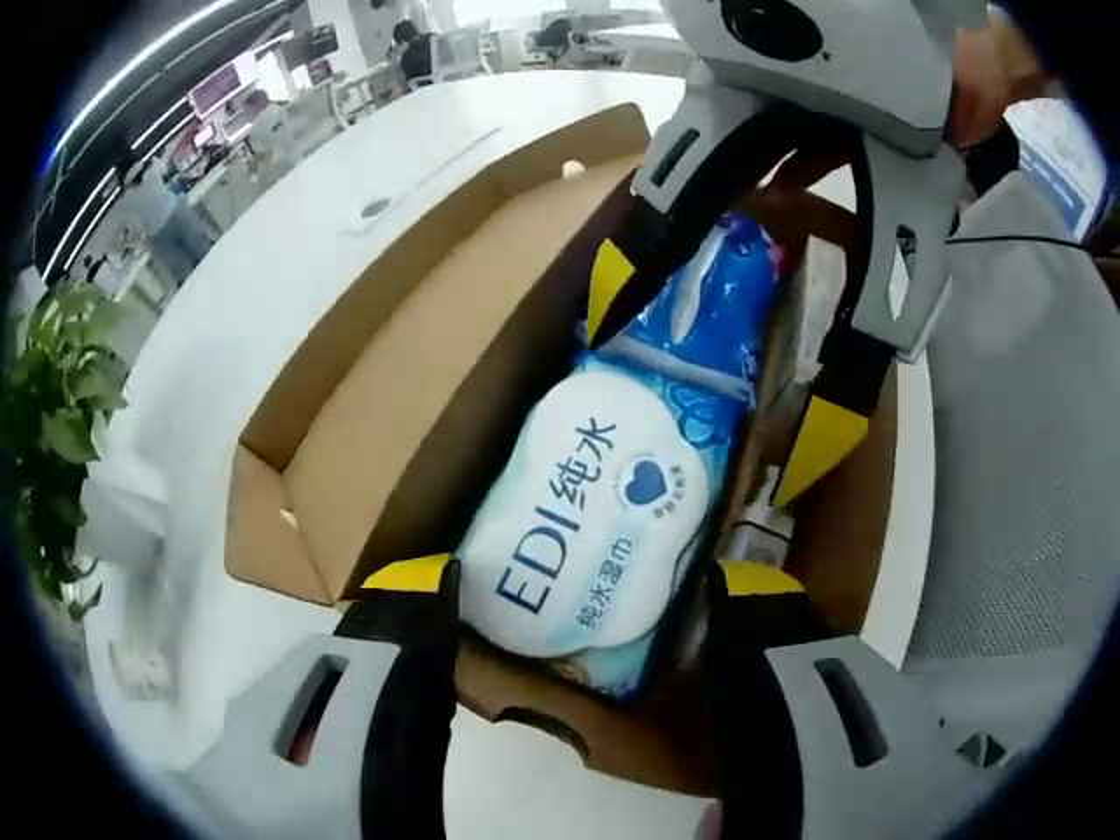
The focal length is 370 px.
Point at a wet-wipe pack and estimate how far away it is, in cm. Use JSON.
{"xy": [578, 550], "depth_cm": 11.9}
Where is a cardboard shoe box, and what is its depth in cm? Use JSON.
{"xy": [378, 438], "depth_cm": 13.4}
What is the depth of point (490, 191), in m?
0.276
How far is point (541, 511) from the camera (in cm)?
12.7
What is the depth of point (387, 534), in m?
0.107
